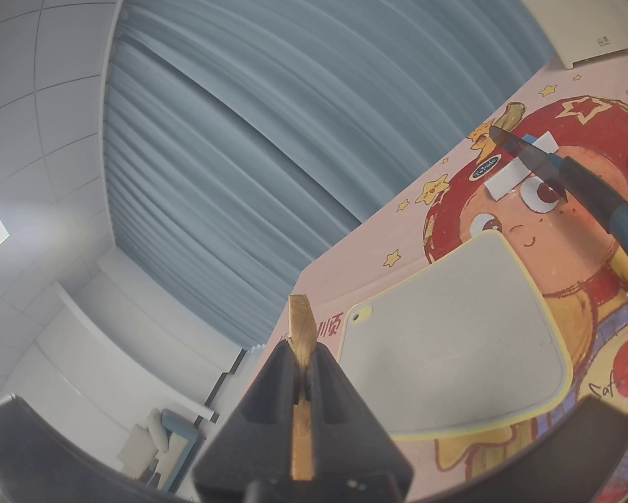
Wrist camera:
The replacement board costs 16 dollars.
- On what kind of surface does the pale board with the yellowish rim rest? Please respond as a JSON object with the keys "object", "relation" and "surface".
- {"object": "pale board with a yellowish rim", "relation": "on", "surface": "pink surface printed with a cartoon character and stars"}
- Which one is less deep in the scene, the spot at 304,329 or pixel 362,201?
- The spot at 304,329
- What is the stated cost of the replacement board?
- The replacement board costs 16 dollars.
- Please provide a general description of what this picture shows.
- The picture shows a tilted view of a room in which a dark gripper holds a golden-brown item near a pale board on a colourful cartoon-printed surface, with blue curtains in the background.
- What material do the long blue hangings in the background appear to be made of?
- The long blue hangings appear to be made of fabric.
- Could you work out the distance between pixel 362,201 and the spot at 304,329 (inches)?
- 39.9 inches
